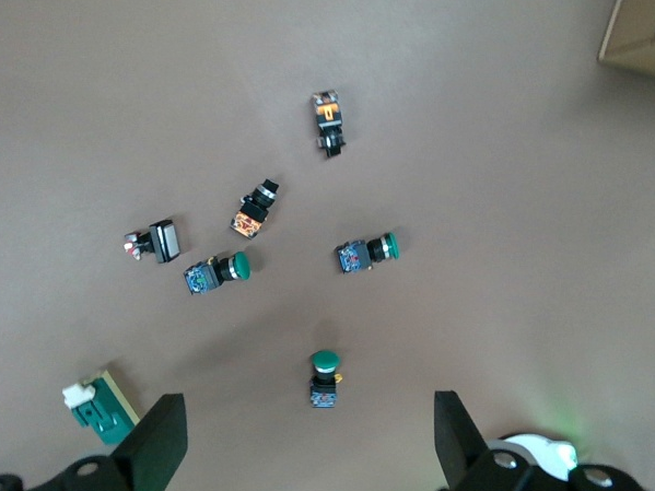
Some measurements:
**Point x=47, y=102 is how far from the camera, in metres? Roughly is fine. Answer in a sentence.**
Looking through the camera, point x=47, y=102 is about 0.52m away.

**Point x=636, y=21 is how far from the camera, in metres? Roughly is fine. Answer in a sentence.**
Seen from the camera, point x=636, y=21 lies at a depth of 0.48m.

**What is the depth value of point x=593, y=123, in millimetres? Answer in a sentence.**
Point x=593, y=123 has a depth from the camera of 554mm.

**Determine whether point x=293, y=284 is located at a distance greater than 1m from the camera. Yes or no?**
no

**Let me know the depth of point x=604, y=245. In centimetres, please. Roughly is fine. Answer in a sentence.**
Point x=604, y=245 appears at a camera distance of 60cm.

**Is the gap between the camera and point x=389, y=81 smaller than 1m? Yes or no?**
yes

